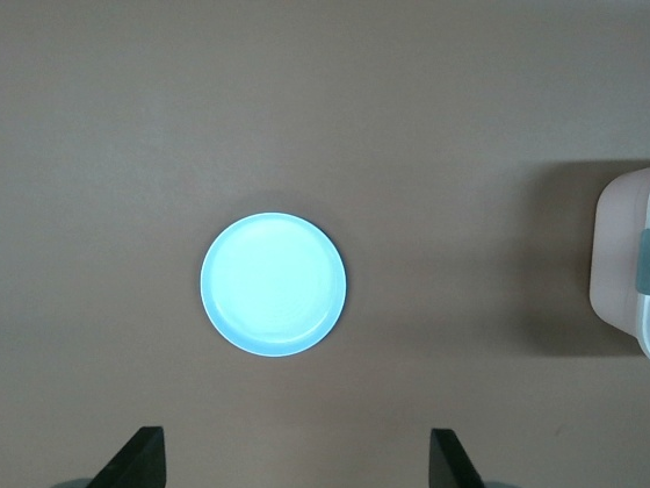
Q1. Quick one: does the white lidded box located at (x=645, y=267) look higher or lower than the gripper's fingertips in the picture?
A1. higher

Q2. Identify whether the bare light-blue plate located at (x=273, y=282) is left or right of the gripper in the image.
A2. left

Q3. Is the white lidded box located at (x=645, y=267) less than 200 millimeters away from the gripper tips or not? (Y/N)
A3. N

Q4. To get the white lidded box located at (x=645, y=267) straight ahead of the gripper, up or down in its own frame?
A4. up

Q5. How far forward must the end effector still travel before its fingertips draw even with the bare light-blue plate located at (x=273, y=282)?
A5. approximately 42.5 centimeters

